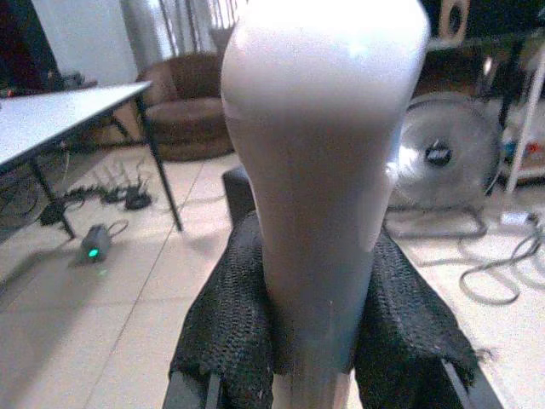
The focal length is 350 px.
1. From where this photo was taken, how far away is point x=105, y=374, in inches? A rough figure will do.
37 inches.
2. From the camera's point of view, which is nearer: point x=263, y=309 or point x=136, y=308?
Point x=263, y=309.
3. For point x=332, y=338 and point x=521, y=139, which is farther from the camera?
Point x=521, y=139.
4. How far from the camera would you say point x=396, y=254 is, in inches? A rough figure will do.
3 inches.
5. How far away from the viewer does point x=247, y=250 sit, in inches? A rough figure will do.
3 inches.
